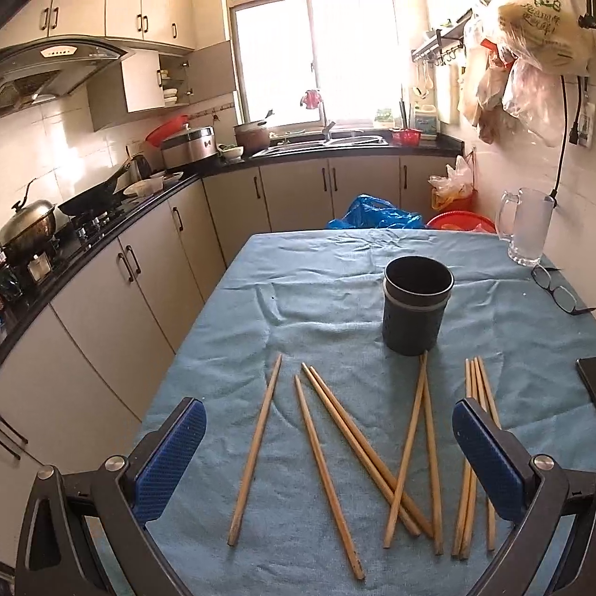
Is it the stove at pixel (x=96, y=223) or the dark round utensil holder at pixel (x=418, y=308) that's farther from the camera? That would be the stove.
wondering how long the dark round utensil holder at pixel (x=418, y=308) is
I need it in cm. It's about 12.5 cm long.
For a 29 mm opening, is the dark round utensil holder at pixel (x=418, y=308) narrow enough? no
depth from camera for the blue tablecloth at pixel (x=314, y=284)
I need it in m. Roughly 0.492 m from the viewpoint.
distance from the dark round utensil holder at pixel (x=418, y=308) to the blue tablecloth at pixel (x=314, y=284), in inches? It comes to 9.0 in.
